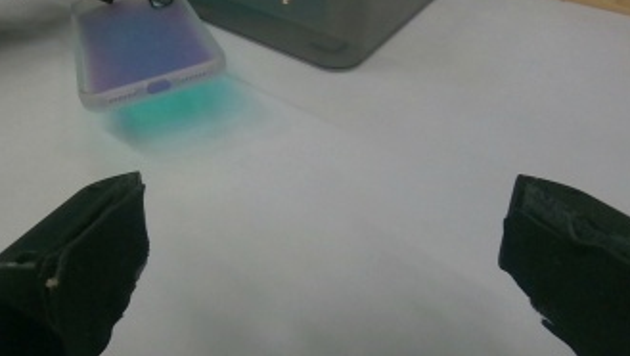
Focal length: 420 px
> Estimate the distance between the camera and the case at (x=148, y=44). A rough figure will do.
230 mm.
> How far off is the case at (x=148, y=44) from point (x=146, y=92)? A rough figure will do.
50 mm.
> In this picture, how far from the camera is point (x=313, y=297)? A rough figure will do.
167 mm.
